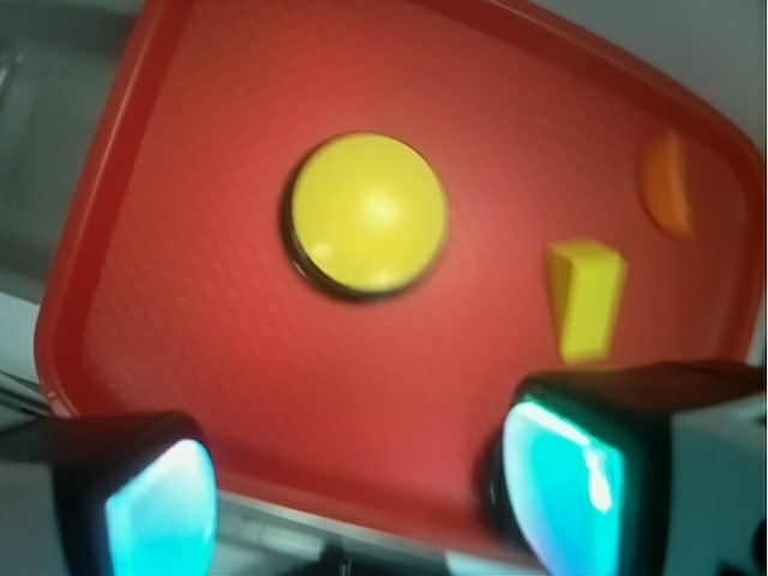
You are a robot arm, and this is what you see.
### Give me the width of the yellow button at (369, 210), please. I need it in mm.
Approximately 75 millimeters.

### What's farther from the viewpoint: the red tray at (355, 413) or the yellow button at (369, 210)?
Farther: the red tray

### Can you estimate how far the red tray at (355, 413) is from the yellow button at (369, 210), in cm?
Looks like 11.0 centimeters.

